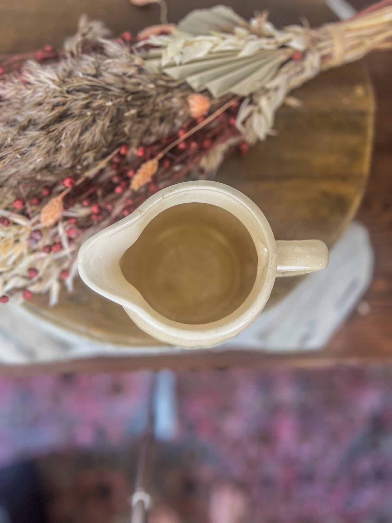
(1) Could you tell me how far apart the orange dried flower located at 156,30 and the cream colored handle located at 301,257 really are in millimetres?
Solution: 251 mm.
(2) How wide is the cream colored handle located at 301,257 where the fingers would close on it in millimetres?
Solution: 21 mm.
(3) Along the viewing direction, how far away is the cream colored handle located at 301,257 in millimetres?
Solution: 330 mm.
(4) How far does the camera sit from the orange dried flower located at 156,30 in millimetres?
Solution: 447 mm.
